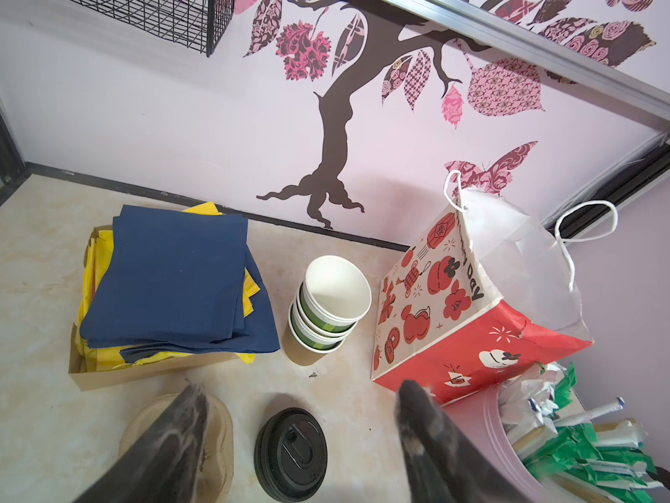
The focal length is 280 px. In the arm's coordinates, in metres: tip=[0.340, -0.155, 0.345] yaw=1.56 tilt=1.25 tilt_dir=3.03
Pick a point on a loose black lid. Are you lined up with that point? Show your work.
Loose black lid: at (291, 453)
Going straight down, the gripper lands at: (221, 486)
Offset right in the image ≈ 0.078 m
Offset up in the image ≈ 0.031 m
Image right, in the arm's axes = (cos(yaw), sin(yaw)) = (cos(1.56), sin(1.56)) = (0.011, 1.000)
Image up, in the arm's axes = (-sin(yaw), cos(yaw)) = (-1.000, 0.011)
Move = offset right × image right + offset up × image up = 0.078 × (0.011, 1.000) + 0.031 × (-1.000, 0.011) = (-0.030, 0.078) m
New position = tip + move = (0.340, -0.155) + (-0.030, 0.078) = (0.310, -0.077) m
Length of the move = √((-0.030)² + 0.078²) = 0.084 m
Lined up (within 0.02 m)? 0.084 ≥ 0.02, so no
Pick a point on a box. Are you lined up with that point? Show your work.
Box: at (144, 370)
Going straight down, the gripper lands at: (221, 486)
Offset right in the image ≈ -0.108 m
Offset up in the image ≈ 0.106 m
Image right, in the arm's axes = (cos(yaw), sin(yaw)) = (cos(1.56), sin(1.56)) = (0.011, 1.000)
Image up, in the arm's axes = (-sin(yaw), cos(yaw)) = (-1.000, 0.011)
Move = offset right × image right + offset up × image up = -0.108 × (0.011, 1.000) + 0.106 × (-1.000, 0.011) = (-0.107, -0.107) m
New position = tip + move = (0.340, -0.155) + (-0.107, -0.107) = (0.233, -0.262) m
Length of the move = √((-0.107)² + (-0.107)²) = 0.151 m
Lined up (within 0.02 m)? 0.151 ≥ 0.02, so no
